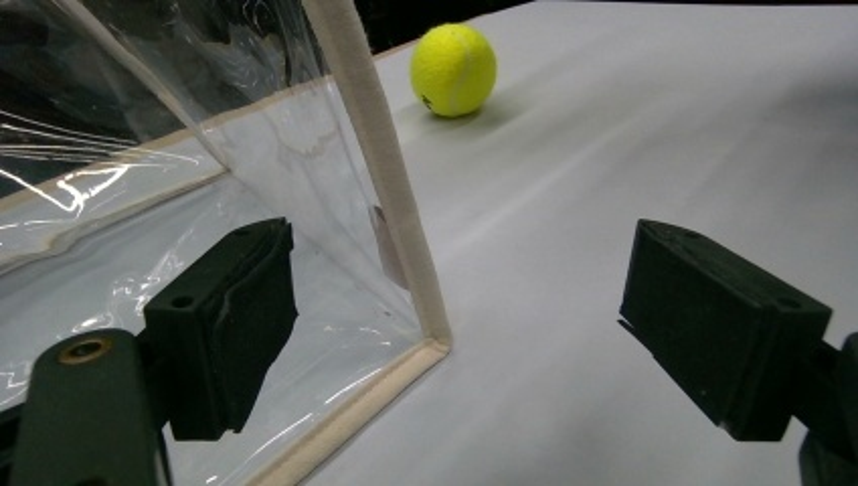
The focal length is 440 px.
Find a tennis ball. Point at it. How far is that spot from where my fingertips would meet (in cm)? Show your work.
Where the fingertips would meet: pixel (468, 251), depth ≈ 11.2 cm
Tennis ball: pixel (454, 63), depth ≈ 30.7 cm
Ahead = object depth − fingertip depth = 30.7 − 11.2 = 19.5 cm
Right of the fingertips ≈ 0.8 cm
Down from the fingertips ≈ -12.8 cm
Distance = √(ahead² + right² + down²) = √(19.5² + 0.8² + (-12.8)²) = 23.3 cm
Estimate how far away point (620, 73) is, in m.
0.380
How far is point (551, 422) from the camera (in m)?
0.146
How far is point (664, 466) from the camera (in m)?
0.130
